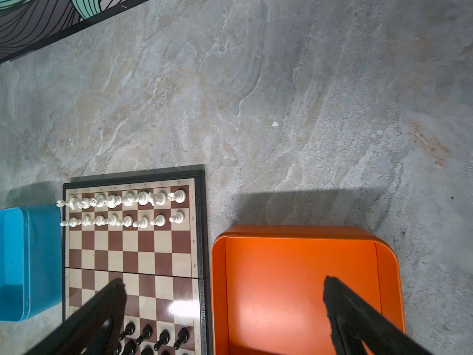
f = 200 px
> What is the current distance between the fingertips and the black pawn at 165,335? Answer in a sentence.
The gap from the gripper tips to the black pawn at 165,335 is around 0.271 m.
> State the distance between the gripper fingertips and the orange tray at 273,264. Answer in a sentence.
The Euclidean distance from the gripper fingertips to the orange tray is 0.193 m.
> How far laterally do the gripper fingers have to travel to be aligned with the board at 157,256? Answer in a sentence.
The left/right displacement of the board relative to the tool tip is 0.099 m left.
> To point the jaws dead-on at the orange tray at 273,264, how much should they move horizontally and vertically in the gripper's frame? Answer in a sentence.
In the gripper's own frame, pointing the fingers straight at the orange tray at 273,264 calls for a shift of 0.069 m right and 0.131 m down.
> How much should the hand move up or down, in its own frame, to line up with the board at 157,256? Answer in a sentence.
In the gripper's own frame, the vertical correction needed to align with the board at 157,256 is 0.157 m down.
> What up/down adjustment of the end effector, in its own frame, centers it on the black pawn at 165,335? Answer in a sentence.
The up/down offset of the black pawn at 165,335 from the tool axis, in gripper coordinates, is 0.238 m down.
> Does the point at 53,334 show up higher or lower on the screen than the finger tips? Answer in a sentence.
The point at 53,334 is lower in the photo.
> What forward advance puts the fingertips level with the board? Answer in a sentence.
For the fingertips to be even with the board, the arm must advance 0.161 m.
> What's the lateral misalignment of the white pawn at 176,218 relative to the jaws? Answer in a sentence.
With respect to the gripper tips, the lateral displacement of the white pawn at 176,218 is 0.064 m left.
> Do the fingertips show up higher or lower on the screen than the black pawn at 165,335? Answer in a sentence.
The fingertips are higher in the shot.
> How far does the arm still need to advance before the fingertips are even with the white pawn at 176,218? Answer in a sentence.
Looking down the gripper's axis, the fingertips are behind the white pawn at 176,218 by 0.172 m.
